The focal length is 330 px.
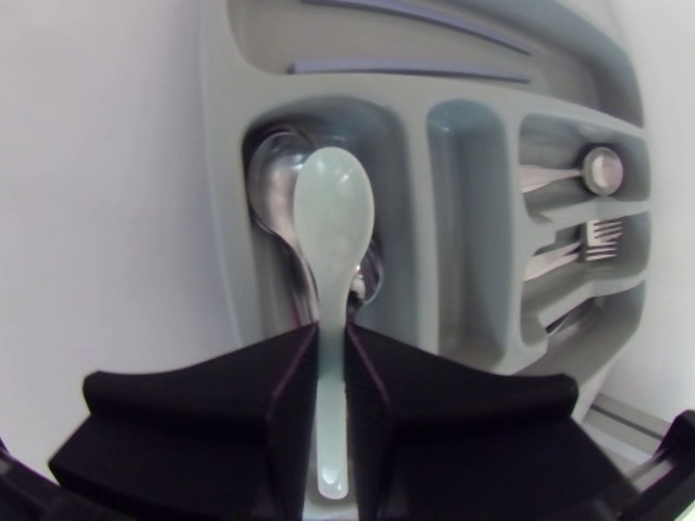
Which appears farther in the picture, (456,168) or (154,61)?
(456,168)

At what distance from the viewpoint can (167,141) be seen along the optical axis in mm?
111

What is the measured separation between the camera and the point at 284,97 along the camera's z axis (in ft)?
0.312

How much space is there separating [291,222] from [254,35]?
0.087 meters

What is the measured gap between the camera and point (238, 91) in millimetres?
91

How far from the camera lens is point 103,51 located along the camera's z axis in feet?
0.294

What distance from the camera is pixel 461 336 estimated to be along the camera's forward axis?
0.160 metres

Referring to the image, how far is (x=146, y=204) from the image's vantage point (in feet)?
0.367

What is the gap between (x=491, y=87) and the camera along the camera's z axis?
11.7 cm

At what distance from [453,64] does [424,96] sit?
0.260ft

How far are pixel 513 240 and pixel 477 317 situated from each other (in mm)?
43

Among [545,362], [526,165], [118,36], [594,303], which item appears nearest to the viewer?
[118,36]

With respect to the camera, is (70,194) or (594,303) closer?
(70,194)

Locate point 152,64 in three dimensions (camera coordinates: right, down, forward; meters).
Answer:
(-0.081, -0.081, 0.101)

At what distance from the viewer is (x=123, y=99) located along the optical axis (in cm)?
9.9

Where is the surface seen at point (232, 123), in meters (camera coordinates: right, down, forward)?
(-0.036, -0.043, 0.093)

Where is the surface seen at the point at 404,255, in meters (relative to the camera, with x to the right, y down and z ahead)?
(0.022, -0.002, 0.124)

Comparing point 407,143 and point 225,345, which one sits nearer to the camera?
point 407,143

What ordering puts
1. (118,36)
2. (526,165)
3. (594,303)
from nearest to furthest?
(118,36), (526,165), (594,303)

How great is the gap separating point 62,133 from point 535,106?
0.696 ft

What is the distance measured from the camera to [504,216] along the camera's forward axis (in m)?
0.133

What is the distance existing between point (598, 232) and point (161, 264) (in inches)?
12.71

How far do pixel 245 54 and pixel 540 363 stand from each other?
28.4 centimetres
